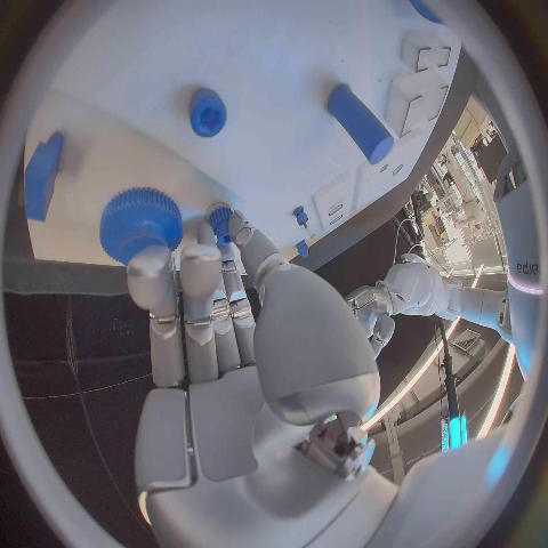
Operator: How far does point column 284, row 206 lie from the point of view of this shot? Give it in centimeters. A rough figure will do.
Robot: Roughly 16 cm.
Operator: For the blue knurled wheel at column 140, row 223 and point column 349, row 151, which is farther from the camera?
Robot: Point column 349, row 151.
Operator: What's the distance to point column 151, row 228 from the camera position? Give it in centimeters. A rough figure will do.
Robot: Roughly 8 cm.
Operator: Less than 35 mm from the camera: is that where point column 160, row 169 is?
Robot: No.
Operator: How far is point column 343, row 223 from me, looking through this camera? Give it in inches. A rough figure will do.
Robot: Roughly 12 in.
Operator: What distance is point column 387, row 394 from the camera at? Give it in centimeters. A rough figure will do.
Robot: Roughly 92 cm.
